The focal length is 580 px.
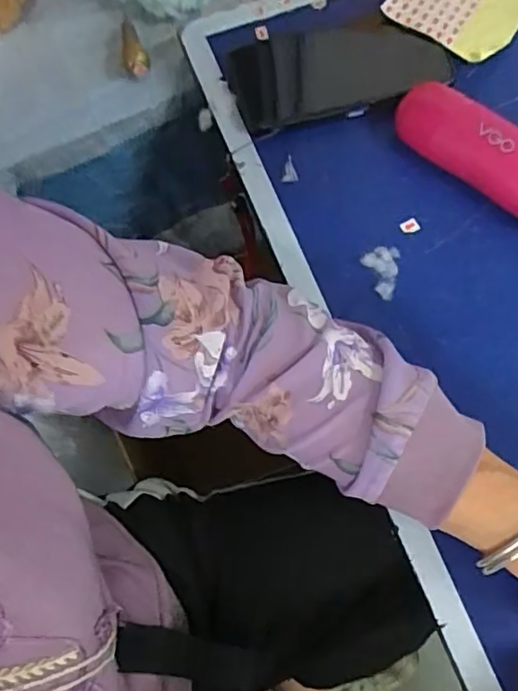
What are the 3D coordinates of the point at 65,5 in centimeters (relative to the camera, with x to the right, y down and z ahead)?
(-16.1, -28.7, 58.1)

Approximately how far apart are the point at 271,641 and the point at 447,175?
0.396m

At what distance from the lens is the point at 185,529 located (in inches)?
19.93

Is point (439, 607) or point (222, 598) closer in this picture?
point (439, 607)

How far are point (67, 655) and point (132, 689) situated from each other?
0.128m

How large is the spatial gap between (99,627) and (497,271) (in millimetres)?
343

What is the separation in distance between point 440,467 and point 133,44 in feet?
1.359

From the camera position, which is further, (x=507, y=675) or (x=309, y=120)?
(x=309, y=120)

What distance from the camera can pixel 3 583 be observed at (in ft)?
0.818

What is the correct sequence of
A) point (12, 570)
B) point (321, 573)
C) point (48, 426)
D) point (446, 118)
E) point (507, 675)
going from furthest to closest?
point (48, 426), point (321, 573), point (446, 118), point (507, 675), point (12, 570)

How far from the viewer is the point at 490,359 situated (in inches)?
15.09

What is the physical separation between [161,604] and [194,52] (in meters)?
0.433

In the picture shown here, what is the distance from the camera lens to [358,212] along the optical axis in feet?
1.441

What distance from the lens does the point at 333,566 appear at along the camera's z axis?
0.478 m

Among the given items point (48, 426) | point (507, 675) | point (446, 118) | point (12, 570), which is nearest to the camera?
point (12, 570)

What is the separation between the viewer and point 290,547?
0.495m

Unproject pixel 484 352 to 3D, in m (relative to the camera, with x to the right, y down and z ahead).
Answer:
(0.157, 0.006, 0.386)

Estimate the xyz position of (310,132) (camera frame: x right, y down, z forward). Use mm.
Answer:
(43, -158, 469)

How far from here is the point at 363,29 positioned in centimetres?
48.9

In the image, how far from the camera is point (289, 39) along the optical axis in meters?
0.498

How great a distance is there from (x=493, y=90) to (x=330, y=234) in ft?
0.594

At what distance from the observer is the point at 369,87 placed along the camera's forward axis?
0.467m

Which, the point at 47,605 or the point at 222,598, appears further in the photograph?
the point at 222,598
